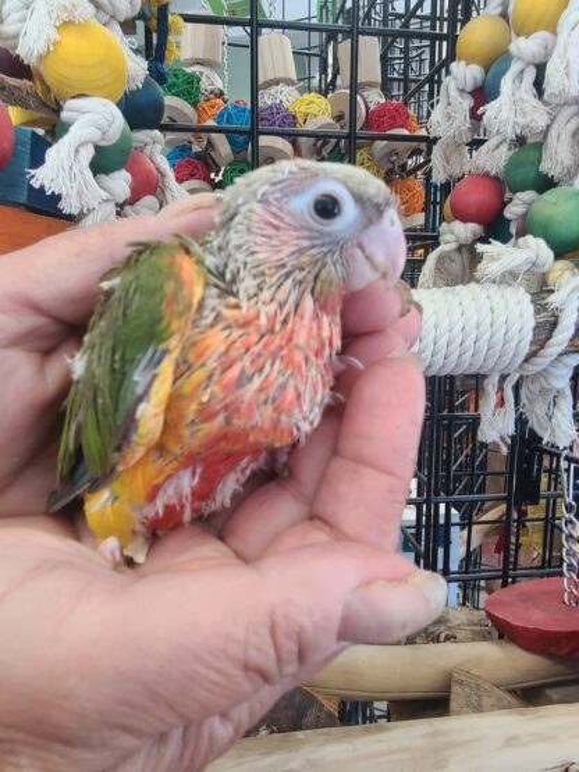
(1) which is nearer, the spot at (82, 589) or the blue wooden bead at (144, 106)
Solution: the spot at (82, 589)
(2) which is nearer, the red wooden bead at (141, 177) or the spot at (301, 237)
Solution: the spot at (301, 237)
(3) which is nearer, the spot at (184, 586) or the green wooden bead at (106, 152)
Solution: the spot at (184, 586)
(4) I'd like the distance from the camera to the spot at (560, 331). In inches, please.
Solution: around 19.0 inches
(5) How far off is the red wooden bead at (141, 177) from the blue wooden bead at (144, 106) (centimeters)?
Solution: around 4.1 centimeters
